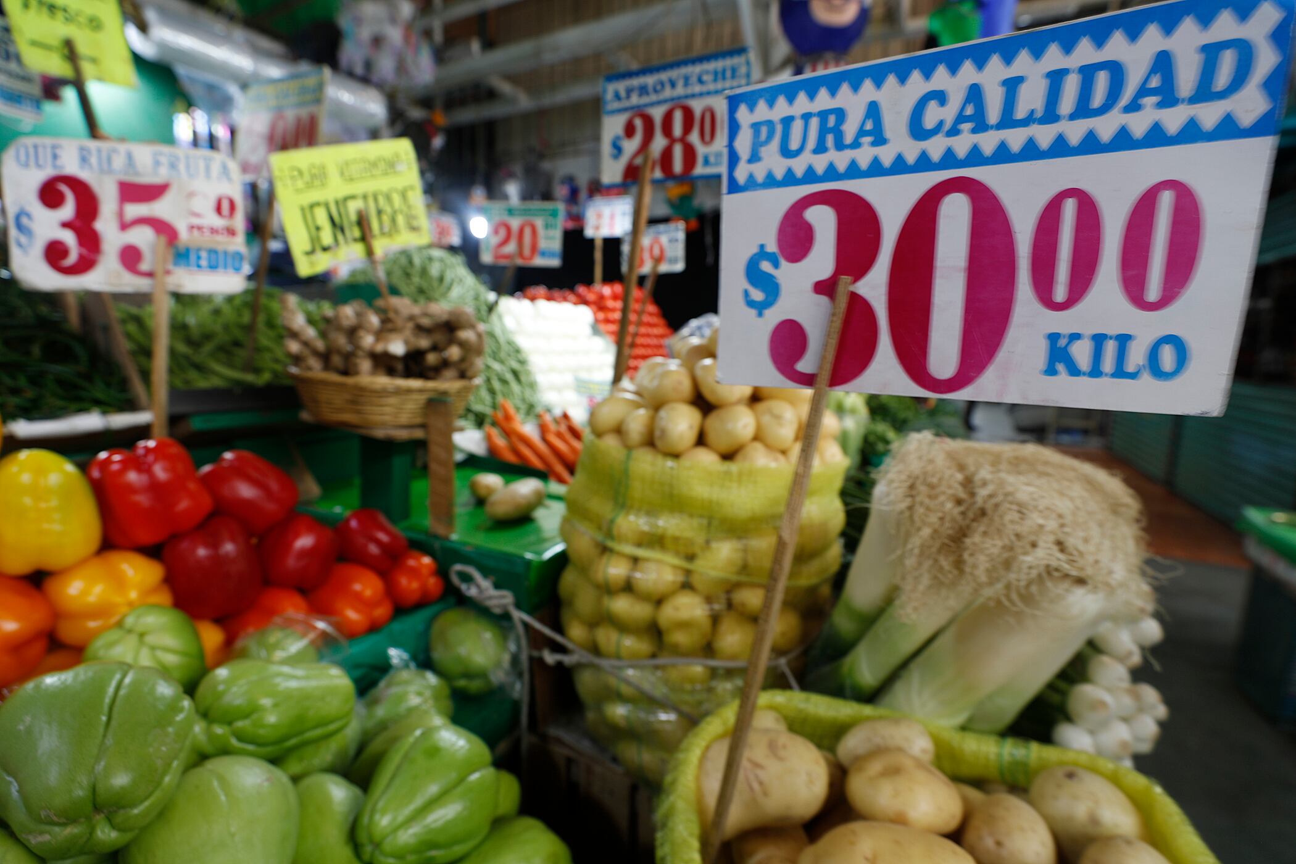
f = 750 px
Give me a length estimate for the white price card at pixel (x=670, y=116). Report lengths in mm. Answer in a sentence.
Tip to tip, the white price card at pixel (x=670, y=116) measures about 280 millimeters.

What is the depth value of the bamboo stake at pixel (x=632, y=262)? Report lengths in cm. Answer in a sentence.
The camera is separated from the bamboo stake at pixel (x=632, y=262) by 94.3 centimeters.

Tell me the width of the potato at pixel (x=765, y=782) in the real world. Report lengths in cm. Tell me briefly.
The potato at pixel (x=765, y=782) is roughly 8.0 centimeters across.

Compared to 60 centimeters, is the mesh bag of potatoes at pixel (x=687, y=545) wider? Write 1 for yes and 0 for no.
0

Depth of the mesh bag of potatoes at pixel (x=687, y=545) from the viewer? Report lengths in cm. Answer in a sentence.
The camera is separated from the mesh bag of potatoes at pixel (x=687, y=545) by 80.4 centimeters.

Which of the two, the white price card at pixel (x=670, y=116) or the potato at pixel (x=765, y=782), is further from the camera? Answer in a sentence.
Seen from the camera, of the white price card at pixel (x=670, y=116) and the potato at pixel (x=765, y=782) the further one is the white price card.

